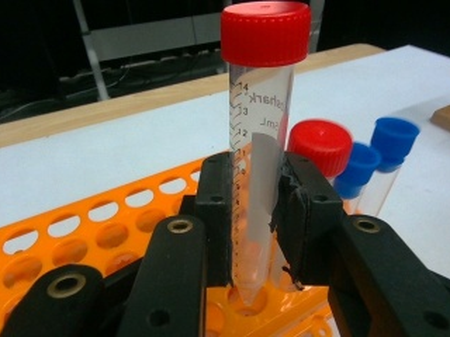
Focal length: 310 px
Tell me the distance from the viewpoint to the blue cap located at (397, 131).
Options: 8.9in | 4.7in
Answer: 4.7in
Okay, and how long is the blue cap located at (397, 131)?
Options: 0.9in | 2.1in | 1.4in | 3.2in
Answer: 0.9in
